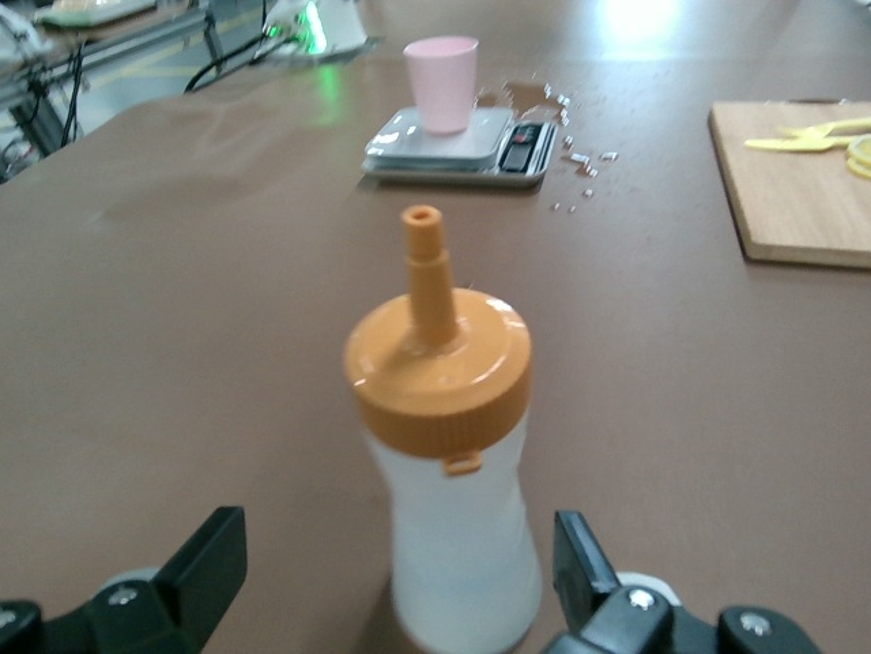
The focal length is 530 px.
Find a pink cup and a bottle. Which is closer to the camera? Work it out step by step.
Pink cup: pixel (442, 61), depth ≈ 52.5 cm
Bottle: pixel (440, 357), depth ≈ 14.1 cm
Comparison: 14.1 < 52.5
Closer: bottle
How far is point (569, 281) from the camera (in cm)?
42.7
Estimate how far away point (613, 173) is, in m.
0.563
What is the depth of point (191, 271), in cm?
48.7
